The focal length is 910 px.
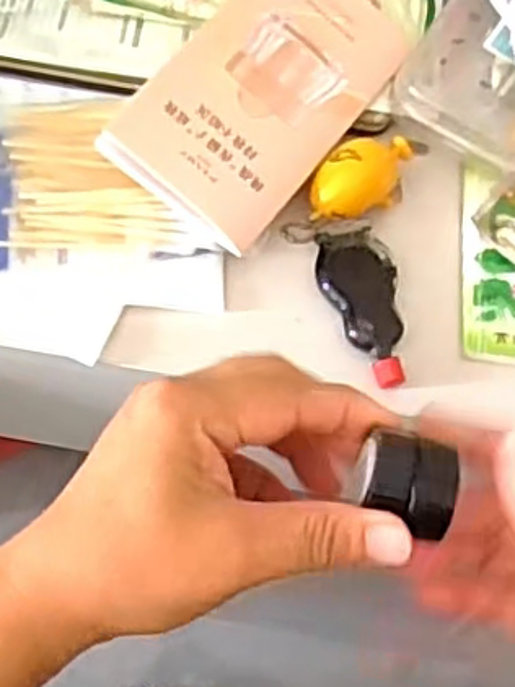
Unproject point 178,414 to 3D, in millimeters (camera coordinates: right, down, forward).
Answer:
(-25, 22, 284)

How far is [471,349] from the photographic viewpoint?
44.4cm

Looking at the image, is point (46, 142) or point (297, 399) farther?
point (46, 142)

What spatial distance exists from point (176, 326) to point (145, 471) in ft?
0.55

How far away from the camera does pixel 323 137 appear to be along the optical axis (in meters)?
0.46

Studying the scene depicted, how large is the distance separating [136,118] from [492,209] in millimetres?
185

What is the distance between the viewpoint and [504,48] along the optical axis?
0.48m

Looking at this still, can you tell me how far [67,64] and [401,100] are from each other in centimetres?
17.8

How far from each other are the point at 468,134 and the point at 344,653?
479mm

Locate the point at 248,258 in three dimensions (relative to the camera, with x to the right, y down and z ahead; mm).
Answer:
(-5, -43, 451)

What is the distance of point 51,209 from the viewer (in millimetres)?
444

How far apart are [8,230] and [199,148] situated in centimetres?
10.5

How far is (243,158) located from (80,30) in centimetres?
13.4

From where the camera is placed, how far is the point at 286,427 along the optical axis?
301 millimetres

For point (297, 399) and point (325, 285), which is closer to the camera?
point (297, 399)

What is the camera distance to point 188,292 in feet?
1.46

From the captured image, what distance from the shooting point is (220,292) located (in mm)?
448

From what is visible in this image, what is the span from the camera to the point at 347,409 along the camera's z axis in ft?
1.02

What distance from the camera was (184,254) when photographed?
0.45 metres

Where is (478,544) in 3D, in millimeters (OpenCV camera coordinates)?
(80, 74, 345)
